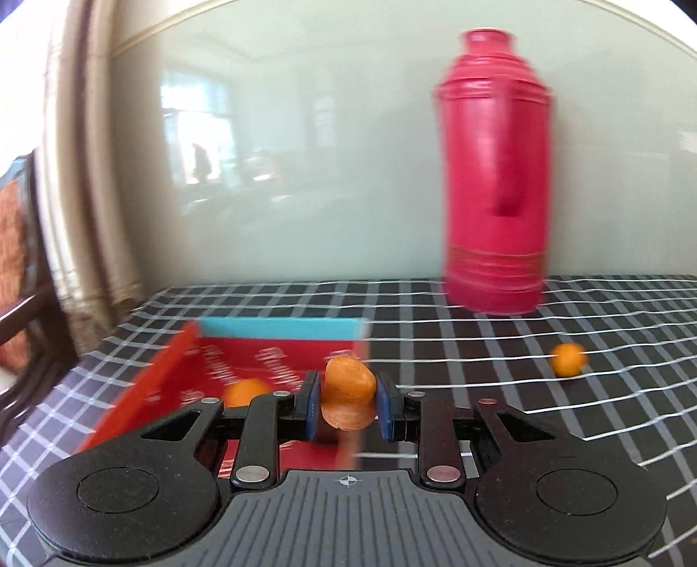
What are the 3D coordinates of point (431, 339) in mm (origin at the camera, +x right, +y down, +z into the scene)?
(89, 40, 339)

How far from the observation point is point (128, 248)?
50.8 cm

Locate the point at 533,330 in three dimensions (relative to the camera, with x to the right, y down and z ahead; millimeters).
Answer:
(213, 33, 328)

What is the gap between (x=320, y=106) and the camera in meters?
0.43

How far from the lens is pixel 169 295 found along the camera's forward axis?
0.51 metres

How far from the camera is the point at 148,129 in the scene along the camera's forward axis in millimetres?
460

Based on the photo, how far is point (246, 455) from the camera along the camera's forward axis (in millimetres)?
67

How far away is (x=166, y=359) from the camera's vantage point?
0.790 ft

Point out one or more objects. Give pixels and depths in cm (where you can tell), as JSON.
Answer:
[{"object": "chair", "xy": [26, 262]}, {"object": "small orange fruit", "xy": [349, 384], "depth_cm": 13.4}, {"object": "tall red thermos", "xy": [497, 175], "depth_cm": 29.0}, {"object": "red box", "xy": [244, 362], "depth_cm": 30.3}]

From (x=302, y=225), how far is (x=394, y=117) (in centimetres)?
22.2

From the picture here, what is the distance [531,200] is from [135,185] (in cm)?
66.2

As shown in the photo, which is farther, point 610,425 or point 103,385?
point 103,385

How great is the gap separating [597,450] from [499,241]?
0.32 m

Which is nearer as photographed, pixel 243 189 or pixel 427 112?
pixel 427 112

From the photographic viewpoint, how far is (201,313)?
43.5 cm

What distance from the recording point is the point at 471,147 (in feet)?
1.00

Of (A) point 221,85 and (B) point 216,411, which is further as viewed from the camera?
(A) point 221,85

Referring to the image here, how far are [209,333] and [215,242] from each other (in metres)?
0.29
